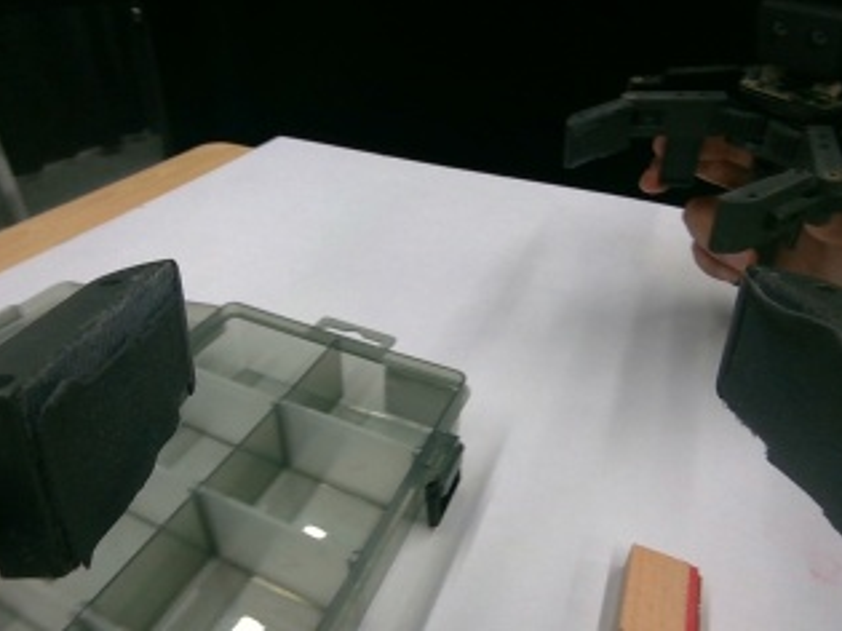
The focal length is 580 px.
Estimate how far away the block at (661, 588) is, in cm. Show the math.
True size ≈ 2.9 cm
Opposite edges: (621, 588), (701, 588)
Apparent size = 701 − 621 = 80 px
Depth = focal length × true size / apparent size = 580 × 2.9 / 80 = 21.0 cm
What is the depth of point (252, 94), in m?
1.267
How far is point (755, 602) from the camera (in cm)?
21.3
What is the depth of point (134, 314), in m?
0.078
